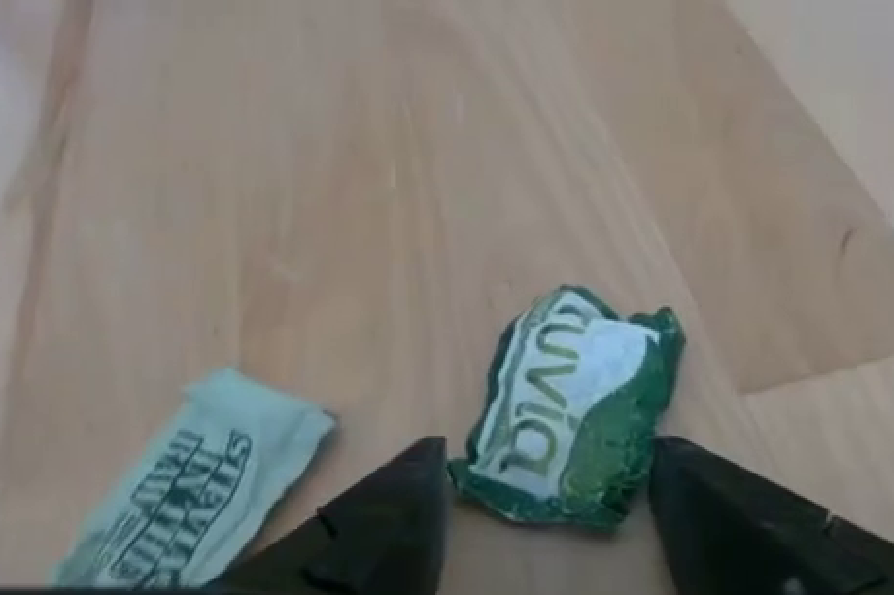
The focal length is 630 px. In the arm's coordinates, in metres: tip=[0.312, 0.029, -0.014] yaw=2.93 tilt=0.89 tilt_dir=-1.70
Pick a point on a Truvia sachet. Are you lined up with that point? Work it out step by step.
Truvia sachet: pixel (566, 413)
Where the gripper would land if it went straight down: (548, 462)
Error right in the image ≈ 0.004 m
Error up in the image ≈ 0.008 m
Image right, in the arm's axes = (cos(yaw), sin(yaw)) = (cos(2.93), sin(2.93)) = (-0.978, 0.210)
Image up, in the arm's axes = (-sin(yaw), cos(yaw)) = (-0.210, -0.978)
Move = error right * image right + error up * image up = 0.004 * (-0.978, 0.210) + 0.008 * (-0.210, -0.978) = (-0.006, -0.007) m
Target = tip + move = (0.312, 0.029) + (-0.006, -0.007) = (0.306, 0.022) m
Length of the move = sqrt((-0.006)^2 + (-0.007)^2) = 0.009 m
Lined up (within 0.02 m)? 0.009 < 0.02, so yes
